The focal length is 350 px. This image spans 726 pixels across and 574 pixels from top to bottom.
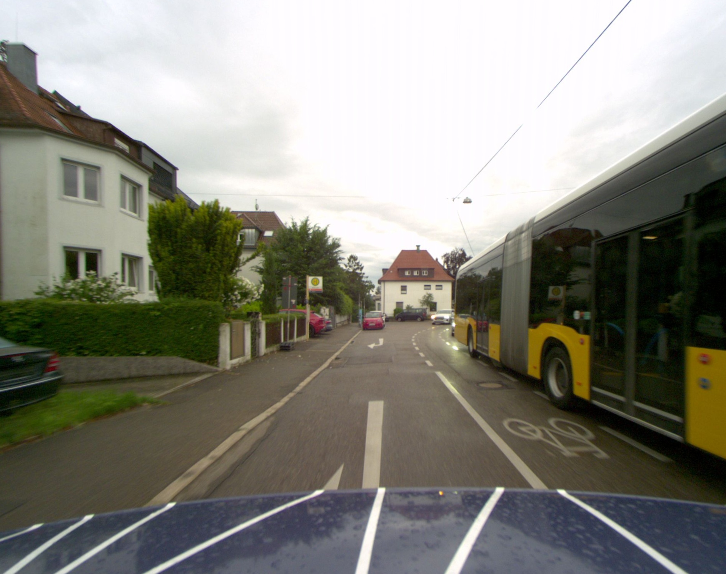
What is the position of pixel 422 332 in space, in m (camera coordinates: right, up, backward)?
(4.37, -3.30, -24.89)

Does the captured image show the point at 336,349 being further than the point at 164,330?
Yes

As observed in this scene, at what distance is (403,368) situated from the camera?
391 inches

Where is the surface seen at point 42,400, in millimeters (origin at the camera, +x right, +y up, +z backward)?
(-4220, -1505, -4786)

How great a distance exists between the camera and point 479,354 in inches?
374

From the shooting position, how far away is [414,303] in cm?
5930

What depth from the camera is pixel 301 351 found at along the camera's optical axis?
14.5 metres

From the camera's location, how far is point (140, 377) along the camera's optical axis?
908 centimetres

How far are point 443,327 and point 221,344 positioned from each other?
2435 cm

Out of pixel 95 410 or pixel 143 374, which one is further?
pixel 143 374

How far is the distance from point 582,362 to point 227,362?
8.35 metres

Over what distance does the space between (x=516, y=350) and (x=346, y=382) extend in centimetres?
396

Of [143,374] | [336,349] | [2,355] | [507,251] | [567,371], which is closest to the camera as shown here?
[567,371]

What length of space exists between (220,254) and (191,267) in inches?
31.6

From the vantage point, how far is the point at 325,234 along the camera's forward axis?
105 feet

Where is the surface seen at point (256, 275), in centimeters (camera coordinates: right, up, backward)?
(-1015, 103, -3451)

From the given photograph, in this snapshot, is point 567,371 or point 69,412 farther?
point 69,412

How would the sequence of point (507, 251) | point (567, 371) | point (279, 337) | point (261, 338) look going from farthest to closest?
1. point (279, 337)
2. point (261, 338)
3. point (507, 251)
4. point (567, 371)

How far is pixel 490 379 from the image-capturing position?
8.05m

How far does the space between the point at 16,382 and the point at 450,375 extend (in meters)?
7.76

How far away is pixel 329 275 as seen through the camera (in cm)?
3126

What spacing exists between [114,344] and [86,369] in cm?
84

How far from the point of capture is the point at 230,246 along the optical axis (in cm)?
1012
